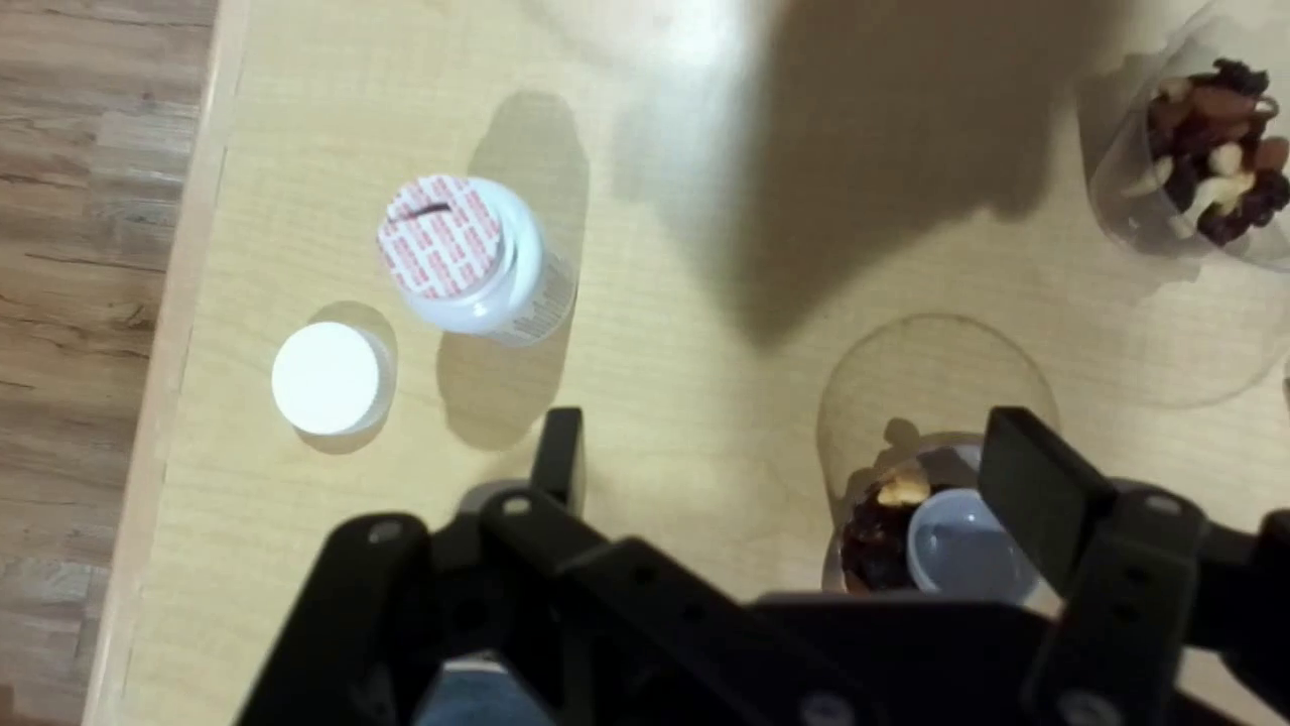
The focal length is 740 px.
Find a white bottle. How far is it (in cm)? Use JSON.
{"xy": [486, 283], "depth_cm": 22.0}
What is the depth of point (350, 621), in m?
0.089
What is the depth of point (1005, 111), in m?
0.290
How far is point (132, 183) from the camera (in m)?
1.166
